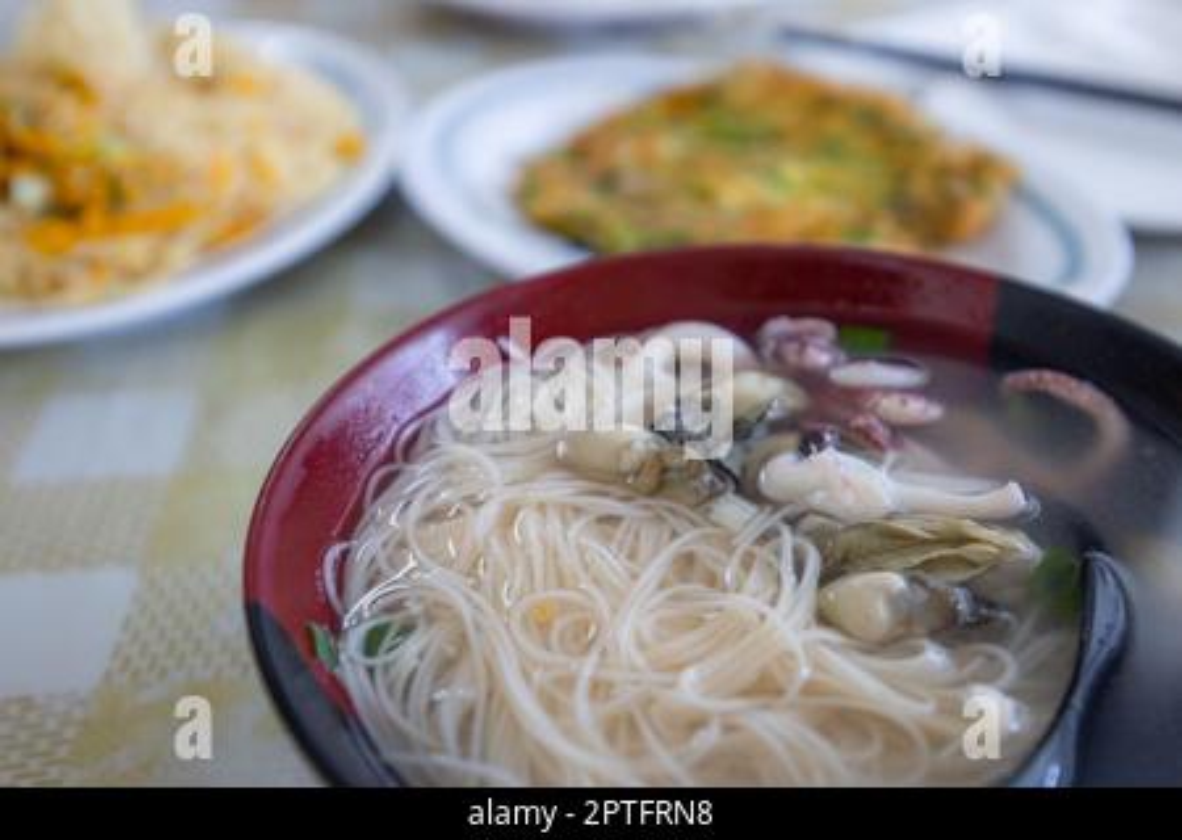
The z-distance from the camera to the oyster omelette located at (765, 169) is 54.5 centimeters.
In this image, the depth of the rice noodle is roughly 36.5 centimeters.
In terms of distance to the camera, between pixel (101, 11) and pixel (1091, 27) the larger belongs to pixel (1091, 27).
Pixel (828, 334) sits 41.1 centimeters from the camera.
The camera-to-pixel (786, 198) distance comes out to 52.9 centimeters.
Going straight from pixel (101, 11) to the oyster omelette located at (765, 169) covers 20.5 centimeters.
